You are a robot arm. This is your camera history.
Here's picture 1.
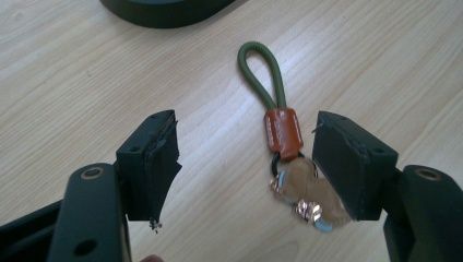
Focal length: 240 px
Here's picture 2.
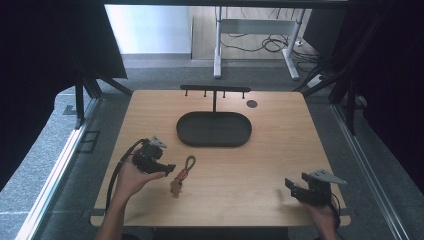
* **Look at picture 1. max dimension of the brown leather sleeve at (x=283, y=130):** 3.9 cm.
